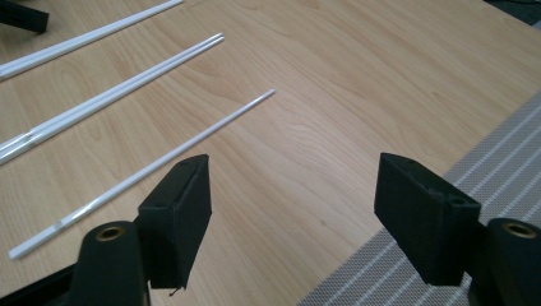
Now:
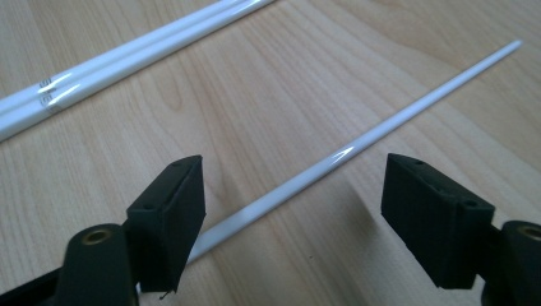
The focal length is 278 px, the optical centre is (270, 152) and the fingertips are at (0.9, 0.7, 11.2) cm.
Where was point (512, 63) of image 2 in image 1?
[272, 99]
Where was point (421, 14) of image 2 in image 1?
[230, 79]
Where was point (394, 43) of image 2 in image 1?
[214, 95]
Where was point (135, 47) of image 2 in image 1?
[77, 109]
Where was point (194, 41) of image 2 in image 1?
[109, 104]
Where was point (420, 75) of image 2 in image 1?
[224, 110]
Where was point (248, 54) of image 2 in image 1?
[137, 108]
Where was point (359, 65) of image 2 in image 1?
[193, 108]
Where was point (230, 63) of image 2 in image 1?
[127, 113]
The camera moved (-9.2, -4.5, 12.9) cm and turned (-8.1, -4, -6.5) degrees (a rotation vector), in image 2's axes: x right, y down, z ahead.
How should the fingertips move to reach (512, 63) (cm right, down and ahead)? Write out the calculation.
Match in image 1: (272, 99)
Lens distortion: small
With the camera's turn undone = (272, 99) rotated by (8.1, 4, 6.5) degrees = (300, 58)
Disparity in x = 300 − 512 = -212 px
Pixels from centre = 300 − 270 = 30 px
Depth = (focal length × move right − pixels from centre × move ahead) ÷ disparity = (278 × (-9.2) − 30 × 12.9) ÷ (-212) = (-2557.6 − 387) ÷ (-212) = -2944.6 ÷ (-212) = 13.9 cm
Right of the camera = (x − centre x) × depth ÷ focal length = (512 − 270) × 13.9 ÷ 278 = 12.1 cm
Down from the camera = (y − centre y) × depth ÷ focal length = (63 − 152) × 13.9 ÷ 278 = -4.5 cm
From the fingertips = (right, down, depth) − fingertips = (12.1, -4.5, 13.9) − (0.9, 0.7, 11.2) = (11.2, -5.2, 2.7) cm
Between the fingers? no
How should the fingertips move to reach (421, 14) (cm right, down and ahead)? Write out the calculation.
Match in image 1: (230, 79)
Lens distortion: small
With the camera's turn undone = (230, 79) rotated by (8.1, 4, 6.5) degrees = (259, 33)
Disparity in x = 259 − 421 = -162 px
Pixels from centre = 259 − 270 = -11 px
Depth = (focal length × move right − pixels from centre × move ahead) ÷ disparity = (278 × (-9.2) − (-11) × 12.9) ÷ (-162) = (-2557.6 − (-141.9)) ÷ (-162) = -2415.7 ÷ (-162) = 14.9 cm
Right of the camera = (x − centre x) × depth ÷ focal length = (421 − 270) × 14.9 ÷ 278 = 8.1 cm
Down from the camera = (y − centre y) × depth ÷ focal length = (14 − 152) × 14.9 ÷ 278 = -7.4 cm
From the fingertips = (right, down, depth) − fingertips = (8.1, -7.4, 14.9) − (0.9, 0.7, 11.2) = (7.2, -8.1, 3.7) cm
Between the fingers? no
